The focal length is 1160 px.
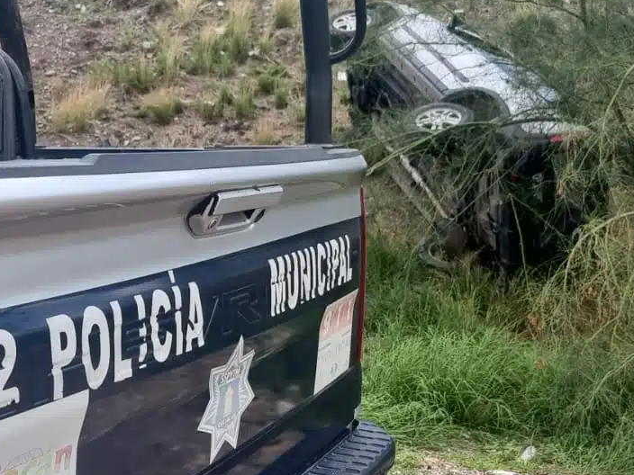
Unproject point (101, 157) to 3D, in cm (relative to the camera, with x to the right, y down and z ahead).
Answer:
(-34, -12, 182)

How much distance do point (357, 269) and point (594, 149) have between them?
331 centimetres

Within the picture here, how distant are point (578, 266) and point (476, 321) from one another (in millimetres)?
1049

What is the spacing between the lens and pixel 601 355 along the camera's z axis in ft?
17.3

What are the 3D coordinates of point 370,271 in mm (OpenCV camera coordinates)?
(338, 214, 7305)

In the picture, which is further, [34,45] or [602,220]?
[34,45]

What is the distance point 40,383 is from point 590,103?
5007 millimetres

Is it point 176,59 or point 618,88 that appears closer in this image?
point 618,88

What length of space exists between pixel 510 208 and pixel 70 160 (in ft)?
17.3

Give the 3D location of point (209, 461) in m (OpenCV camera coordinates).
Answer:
(-0.20, 0.42, 2.17)

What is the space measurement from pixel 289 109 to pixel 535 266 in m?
6.78

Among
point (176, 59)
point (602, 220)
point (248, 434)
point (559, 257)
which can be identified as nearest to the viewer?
point (248, 434)

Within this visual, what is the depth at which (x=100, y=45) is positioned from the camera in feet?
51.7

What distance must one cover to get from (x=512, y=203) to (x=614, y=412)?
1.95m

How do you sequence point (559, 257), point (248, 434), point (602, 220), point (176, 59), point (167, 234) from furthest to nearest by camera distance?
point (176, 59) → point (559, 257) → point (602, 220) → point (248, 434) → point (167, 234)

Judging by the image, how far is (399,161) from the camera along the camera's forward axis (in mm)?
7155

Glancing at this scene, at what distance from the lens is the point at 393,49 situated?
7.57 m

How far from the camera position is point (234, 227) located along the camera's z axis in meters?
2.16

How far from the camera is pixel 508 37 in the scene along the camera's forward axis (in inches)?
273

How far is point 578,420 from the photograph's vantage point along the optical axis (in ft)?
17.3

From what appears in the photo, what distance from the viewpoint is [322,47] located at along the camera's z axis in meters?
3.05

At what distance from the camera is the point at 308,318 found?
258cm

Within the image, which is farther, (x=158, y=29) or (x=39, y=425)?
(x=158, y=29)
